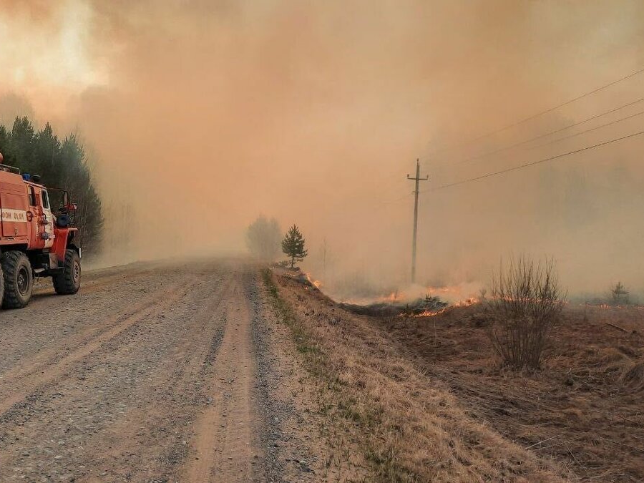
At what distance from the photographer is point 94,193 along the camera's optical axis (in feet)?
132

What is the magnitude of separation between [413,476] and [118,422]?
3.19 metres

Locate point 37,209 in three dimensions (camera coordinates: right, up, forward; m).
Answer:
(-9.39, 1.06, 13.44)

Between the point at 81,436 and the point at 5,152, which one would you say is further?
the point at 5,152

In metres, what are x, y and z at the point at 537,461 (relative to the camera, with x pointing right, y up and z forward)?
(3.13, -3.23, 6.65)

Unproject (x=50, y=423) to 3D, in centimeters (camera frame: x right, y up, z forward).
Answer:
(-299, -201, 450)

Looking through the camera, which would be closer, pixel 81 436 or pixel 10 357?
pixel 81 436

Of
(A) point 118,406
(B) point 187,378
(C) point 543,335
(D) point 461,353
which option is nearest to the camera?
(A) point 118,406

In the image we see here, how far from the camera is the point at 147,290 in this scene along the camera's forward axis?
52.8 ft

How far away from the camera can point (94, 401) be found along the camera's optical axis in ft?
17.1

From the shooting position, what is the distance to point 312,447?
4.49m

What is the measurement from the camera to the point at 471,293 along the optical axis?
36.6 meters

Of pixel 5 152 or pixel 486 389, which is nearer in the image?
pixel 486 389

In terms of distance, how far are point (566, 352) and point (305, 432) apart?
12.2 m

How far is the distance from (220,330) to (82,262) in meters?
37.2

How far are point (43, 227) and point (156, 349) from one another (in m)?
8.78

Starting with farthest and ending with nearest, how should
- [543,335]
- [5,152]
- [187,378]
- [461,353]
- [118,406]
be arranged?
[5,152]
[461,353]
[543,335]
[187,378]
[118,406]

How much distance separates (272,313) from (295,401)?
7418 mm

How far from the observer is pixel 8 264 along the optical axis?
1130 cm

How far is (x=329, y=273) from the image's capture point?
80.4 meters

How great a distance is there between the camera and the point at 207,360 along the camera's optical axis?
24.5 ft

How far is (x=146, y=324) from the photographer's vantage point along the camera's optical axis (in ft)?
33.0

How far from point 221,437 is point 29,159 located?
117 ft
